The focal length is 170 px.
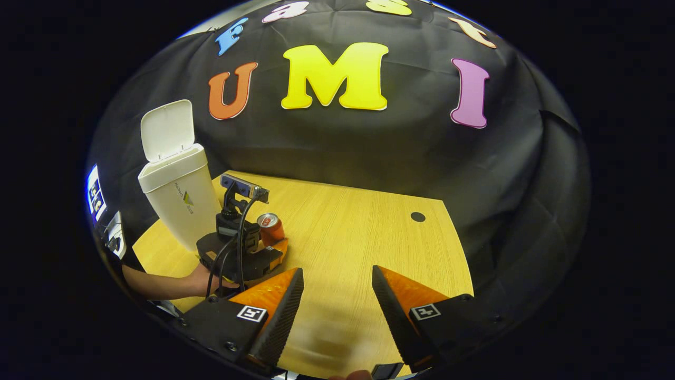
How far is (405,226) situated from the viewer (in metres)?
0.50

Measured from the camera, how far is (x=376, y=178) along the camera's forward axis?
24.21 inches

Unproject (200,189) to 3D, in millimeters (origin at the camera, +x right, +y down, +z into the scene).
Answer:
(-329, -16, 306)

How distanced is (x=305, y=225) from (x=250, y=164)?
0.46 metres

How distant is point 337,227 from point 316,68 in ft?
1.94

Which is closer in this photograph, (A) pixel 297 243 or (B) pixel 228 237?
(B) pixel 228 237

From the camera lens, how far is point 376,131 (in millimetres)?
489

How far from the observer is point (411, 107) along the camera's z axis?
410 mm

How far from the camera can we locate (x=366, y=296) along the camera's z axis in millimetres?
295

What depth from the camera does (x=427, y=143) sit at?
467 mm

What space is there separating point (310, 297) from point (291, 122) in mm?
598

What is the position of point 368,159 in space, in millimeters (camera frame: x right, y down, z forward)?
(105, -141, 568)

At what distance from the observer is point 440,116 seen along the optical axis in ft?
1.30

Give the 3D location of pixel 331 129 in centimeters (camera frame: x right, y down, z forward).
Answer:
(-2.0, -24.8, 52.1)

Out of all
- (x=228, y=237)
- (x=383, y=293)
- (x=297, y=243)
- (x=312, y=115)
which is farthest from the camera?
(x=312, y=115)

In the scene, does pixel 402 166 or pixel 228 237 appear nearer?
pixel 228 237

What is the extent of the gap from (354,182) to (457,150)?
415 mm

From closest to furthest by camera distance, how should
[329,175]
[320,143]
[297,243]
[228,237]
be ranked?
[228,237], [297,243], [320,143], [329,175]

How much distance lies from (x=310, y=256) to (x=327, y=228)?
117 mm

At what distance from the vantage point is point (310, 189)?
0.67 m

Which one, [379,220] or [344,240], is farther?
[379,220]

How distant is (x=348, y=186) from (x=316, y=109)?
35.0 centimetres

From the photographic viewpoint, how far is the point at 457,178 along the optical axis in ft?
1.68
